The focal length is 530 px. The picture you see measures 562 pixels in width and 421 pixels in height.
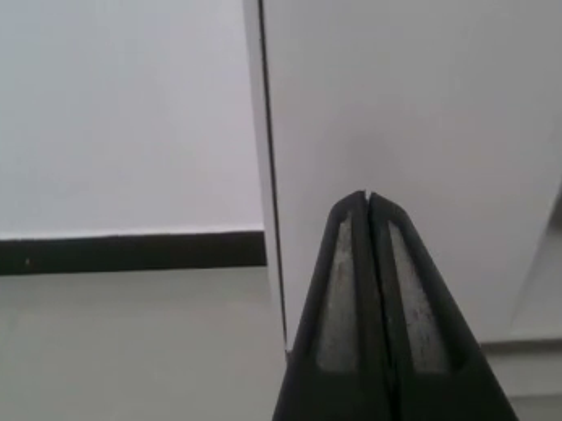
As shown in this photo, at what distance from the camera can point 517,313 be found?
1.739ft

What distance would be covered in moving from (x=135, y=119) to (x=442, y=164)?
38.2 centimetres

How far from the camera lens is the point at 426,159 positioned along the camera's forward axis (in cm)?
36.1

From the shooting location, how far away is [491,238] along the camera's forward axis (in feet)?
1.357

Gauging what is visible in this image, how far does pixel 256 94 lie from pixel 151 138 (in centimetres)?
34.2

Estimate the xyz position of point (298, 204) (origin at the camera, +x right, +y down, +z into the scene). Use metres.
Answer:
(0.014, -0.004, 0.381)

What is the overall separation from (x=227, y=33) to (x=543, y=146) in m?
0.335

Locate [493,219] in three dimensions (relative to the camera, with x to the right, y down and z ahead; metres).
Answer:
(0.164, 0.007, 0.400)

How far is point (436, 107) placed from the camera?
0.335 meters

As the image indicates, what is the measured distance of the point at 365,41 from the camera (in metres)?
0.306

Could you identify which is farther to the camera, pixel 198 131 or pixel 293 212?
pixel 198 131

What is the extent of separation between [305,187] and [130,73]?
30.6 cm

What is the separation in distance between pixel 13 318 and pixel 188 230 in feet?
0.825

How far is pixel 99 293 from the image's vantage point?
736 millimetres

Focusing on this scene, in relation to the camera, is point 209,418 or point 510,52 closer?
point 510,52

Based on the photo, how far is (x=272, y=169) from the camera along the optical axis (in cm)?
36.2

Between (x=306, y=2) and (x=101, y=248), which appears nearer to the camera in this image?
(x=306, y=2)

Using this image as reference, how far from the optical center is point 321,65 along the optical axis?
31.4cm

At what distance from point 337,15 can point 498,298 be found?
300 mm

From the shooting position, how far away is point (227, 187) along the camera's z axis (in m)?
0.680

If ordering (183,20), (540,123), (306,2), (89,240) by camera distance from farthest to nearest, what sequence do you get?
(89,240) > (183,20) > (540,123) > (306,2)

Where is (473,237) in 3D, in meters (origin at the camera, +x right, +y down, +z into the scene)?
(0.153, 0.021, 0.412)

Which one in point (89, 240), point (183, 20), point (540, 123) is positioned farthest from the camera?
point (89, 240)
